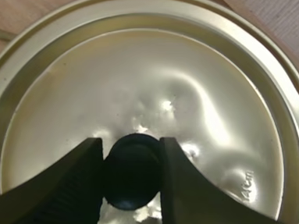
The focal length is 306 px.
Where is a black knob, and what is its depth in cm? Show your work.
Pixel: (131, 173)
Edges: (132, 133), (132, 210)
Span in pixels = 210 - 133 = 77 px
Physical span ≈ 3.0 cm
Distance from the camera = focal length × physical span / span in pixels = 306 × 3.0 / 77 = 11.9 cm
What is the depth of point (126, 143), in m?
0.121
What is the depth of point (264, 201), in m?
0.136
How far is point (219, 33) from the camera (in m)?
0.146
